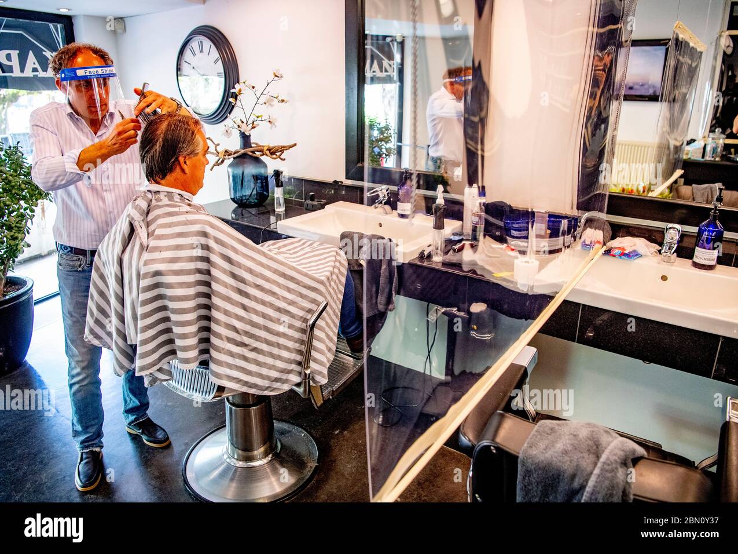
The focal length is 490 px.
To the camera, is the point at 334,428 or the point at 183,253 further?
the point at 334,428

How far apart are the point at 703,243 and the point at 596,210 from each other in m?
0.41

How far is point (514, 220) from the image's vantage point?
1432 mm

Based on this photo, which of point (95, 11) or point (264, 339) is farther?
point (95, 11)

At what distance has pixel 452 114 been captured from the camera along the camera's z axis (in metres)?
1.24

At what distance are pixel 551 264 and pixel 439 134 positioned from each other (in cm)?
60

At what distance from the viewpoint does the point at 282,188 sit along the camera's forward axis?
3.10 meters

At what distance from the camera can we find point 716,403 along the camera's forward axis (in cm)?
190

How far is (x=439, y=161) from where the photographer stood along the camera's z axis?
1.20 m

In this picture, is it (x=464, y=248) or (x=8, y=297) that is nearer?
(x=464, y=248)

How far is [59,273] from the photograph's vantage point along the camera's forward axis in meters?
1.96

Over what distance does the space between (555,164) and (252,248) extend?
100 cm

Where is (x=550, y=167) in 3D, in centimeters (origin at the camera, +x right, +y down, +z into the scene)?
(57, -34, 154)

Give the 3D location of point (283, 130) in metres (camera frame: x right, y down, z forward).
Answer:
(-0.55, -0.95, 3.19)

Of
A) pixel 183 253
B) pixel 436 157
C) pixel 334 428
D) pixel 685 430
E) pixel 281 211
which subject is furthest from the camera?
pixel 281 211

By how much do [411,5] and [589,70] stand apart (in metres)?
0.92

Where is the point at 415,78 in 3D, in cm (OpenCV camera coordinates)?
(10, -42, 104)

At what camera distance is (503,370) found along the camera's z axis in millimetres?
1347

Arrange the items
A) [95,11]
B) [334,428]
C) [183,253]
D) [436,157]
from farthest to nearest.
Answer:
[95,11] → [334,428] → [183,253] → [436,157]

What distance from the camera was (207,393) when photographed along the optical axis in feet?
5.41

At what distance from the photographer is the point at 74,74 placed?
1.73 meters

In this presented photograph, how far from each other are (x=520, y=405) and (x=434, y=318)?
571 millimetres

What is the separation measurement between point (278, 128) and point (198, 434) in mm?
1941
